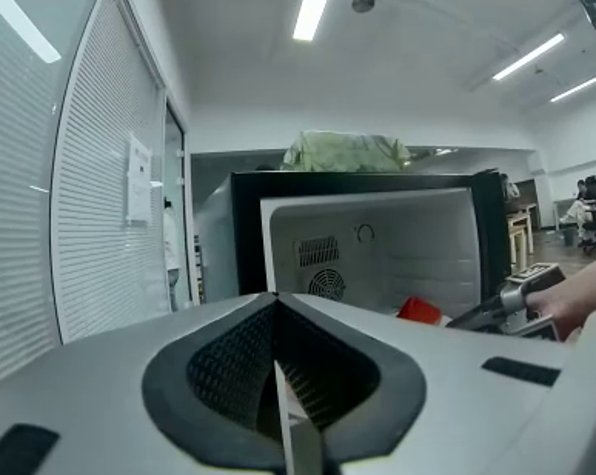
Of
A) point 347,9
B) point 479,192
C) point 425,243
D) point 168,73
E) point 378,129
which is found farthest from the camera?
point 378,129

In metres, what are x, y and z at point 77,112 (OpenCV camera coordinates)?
(-0.777, -0.398, 0.529)

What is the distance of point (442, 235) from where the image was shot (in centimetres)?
41.2

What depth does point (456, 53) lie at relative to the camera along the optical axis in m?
2.783

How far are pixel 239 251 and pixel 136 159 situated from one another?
1.327 meters

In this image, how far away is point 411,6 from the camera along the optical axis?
1947 mm

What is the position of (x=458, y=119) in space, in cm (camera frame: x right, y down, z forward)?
(303.2, -200.3, 353.7)

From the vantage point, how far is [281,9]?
6.119 ft

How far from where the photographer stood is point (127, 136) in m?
0.954

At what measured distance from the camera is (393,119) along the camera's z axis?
3186mm

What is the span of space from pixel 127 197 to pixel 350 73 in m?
3.519

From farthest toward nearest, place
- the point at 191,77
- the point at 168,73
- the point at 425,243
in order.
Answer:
the point at 191,77, the point at 168,73, the point at 425,243

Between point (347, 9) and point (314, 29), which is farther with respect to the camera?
point (347, 9)

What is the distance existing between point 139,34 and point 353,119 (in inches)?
112.58

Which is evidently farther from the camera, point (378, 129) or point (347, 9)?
point (378, 129)

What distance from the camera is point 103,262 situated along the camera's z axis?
78.3 cm

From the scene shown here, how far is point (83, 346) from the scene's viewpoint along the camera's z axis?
2.21 inches

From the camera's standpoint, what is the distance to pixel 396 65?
3.089 meters

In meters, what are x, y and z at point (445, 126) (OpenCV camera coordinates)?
(2.652, -1.792, 3.463)

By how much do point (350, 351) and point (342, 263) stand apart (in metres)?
0.414

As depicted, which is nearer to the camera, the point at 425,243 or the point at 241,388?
the point at 241,388

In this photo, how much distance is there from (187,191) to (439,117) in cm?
419.3

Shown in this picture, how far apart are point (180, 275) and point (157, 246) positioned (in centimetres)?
89.0
